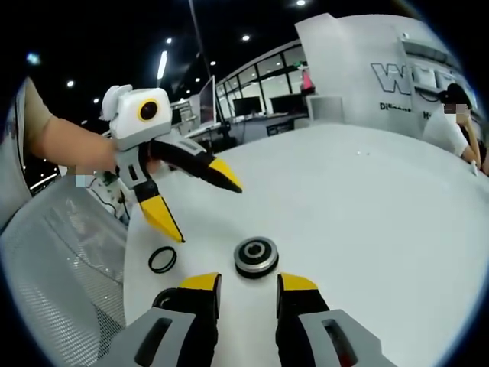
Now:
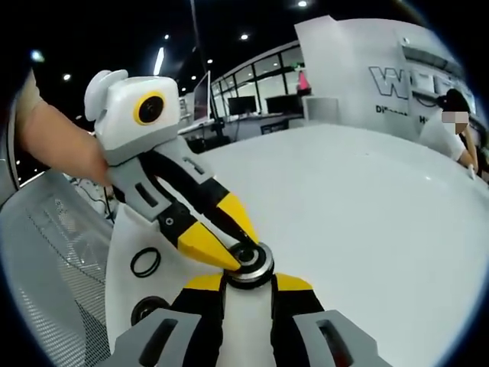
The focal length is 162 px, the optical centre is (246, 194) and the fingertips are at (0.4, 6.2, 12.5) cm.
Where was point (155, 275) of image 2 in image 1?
[172, 271]
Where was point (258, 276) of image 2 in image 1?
[264, 267]
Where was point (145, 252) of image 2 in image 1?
[162, 250]
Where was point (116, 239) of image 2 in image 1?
[132, 238]
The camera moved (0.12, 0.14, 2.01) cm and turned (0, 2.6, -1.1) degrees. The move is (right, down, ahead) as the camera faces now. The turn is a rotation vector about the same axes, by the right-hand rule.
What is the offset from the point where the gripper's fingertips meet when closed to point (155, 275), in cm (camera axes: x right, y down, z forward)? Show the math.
Match in image 1: (172, 271)
Lens distortion: too large to triangulate
Depth by eye ≈ 13.5 cm
Right of the camera ≈ -9.6 cm
Down from the camera ≈ 8.5 cm
From the fingertips = (right, down, depth) - fingertips = (-9.6, 8.5, 13.5) - (0.4, 6.2, 12.5) = (-10.0, 2.3, 1.0) cm
Would closing now pinch that exact spot? no
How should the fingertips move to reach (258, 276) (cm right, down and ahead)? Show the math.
Match in image 1: (264, 267)
Lens distortion: too large to triangulate
Depth by eye ≈ 10.9 cm
Right of the camera ≈ 0.9 cm
Down from the camera ≈ 6.1 cm
From the fingertips = (right, down, depth) - fingertips = (0.9, 6.1, 10.9) - (0.4, 6.2, 12.5) = (0.5, -0.1, -1.6) cm
Would closing now pinch that exact spot? yes
